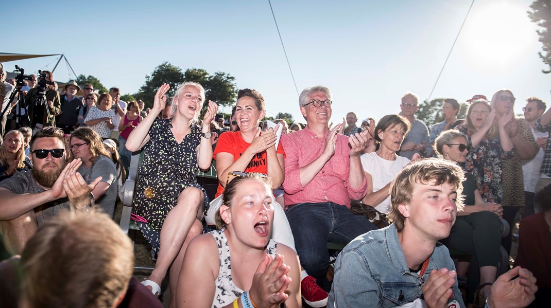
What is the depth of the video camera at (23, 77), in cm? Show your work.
Endpoints: (17, 65), (17, 86)
Physical size ≈ 36.1 cm
Apparent size = 86 - 65 = 21 px
Focal length ≈ 350 px
Depth = focal length * physical size / apparent size = 350 * 36.1 / 21 = 601.7 cm
